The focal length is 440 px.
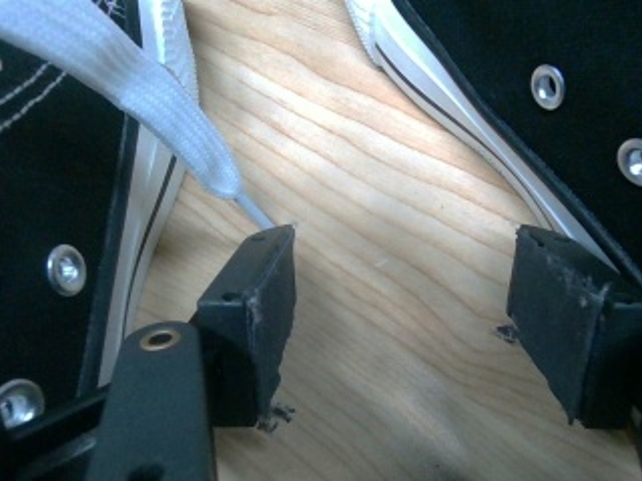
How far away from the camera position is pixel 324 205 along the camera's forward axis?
12.5 cm

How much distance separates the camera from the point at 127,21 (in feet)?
0.375

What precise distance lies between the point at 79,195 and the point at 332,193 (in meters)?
0.065

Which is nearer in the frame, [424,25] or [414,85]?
[424,25]

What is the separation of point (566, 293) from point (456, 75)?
58 mm

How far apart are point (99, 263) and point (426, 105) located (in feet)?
0.327

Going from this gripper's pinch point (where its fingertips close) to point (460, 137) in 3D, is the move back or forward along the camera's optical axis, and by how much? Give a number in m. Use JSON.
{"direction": "forward", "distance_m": 0.019}

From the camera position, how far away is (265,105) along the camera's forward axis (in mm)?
148

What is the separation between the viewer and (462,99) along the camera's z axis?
103 millimetres

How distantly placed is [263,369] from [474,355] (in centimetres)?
5.3

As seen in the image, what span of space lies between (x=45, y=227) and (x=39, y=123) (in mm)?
18

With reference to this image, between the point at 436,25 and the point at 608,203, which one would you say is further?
the point at 436,25

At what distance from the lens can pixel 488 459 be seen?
0.291 ft

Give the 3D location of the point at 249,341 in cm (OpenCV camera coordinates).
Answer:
(-1.1, 1.6, 6.8)

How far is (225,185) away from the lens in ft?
0.313

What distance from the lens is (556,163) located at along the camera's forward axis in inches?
3.21

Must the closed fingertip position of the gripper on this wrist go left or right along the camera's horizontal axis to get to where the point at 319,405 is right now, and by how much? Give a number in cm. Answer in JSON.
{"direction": "left", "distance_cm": 1.9}

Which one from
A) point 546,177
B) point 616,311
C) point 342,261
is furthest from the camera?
point 342,261

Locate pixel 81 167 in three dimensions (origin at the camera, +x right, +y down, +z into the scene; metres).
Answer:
(-0.044, -0.013, 0.084)

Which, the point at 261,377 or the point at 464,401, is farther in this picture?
the point at 464,401

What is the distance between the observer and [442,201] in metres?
0.122

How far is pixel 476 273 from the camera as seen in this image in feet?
0.361

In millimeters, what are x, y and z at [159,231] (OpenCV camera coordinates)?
(-43, -2, 122)

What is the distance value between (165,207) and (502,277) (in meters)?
0.092

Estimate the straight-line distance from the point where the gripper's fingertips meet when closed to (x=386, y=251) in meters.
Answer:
0.006

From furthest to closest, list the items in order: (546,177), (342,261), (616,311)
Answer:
1. (342,261)
2. (546,177)
3. (616,311)

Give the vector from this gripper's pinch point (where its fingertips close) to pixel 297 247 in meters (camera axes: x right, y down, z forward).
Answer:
(-0.025, -0.005, 0.008)
